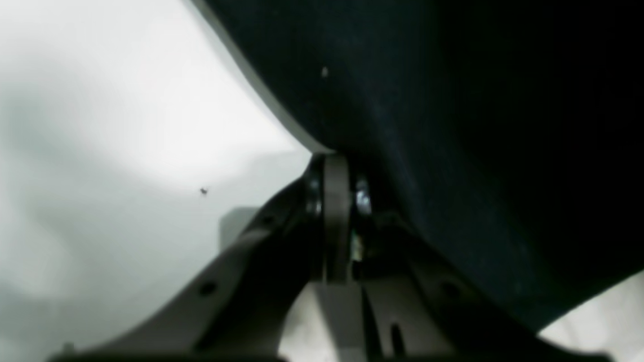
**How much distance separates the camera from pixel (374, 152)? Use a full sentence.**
The camera is separated from pixel (374, 152) by 11.0 cm.

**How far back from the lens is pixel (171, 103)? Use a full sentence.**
The range from the camera to pixel (171, 103) is 10.9 cm.

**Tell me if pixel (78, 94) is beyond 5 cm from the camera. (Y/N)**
Y.

